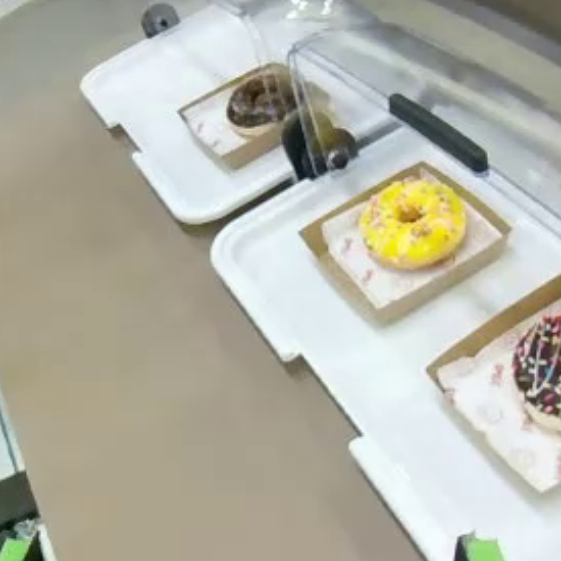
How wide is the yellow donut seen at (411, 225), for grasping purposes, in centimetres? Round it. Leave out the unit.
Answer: 9
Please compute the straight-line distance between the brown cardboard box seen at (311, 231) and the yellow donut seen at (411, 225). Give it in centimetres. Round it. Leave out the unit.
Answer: 9
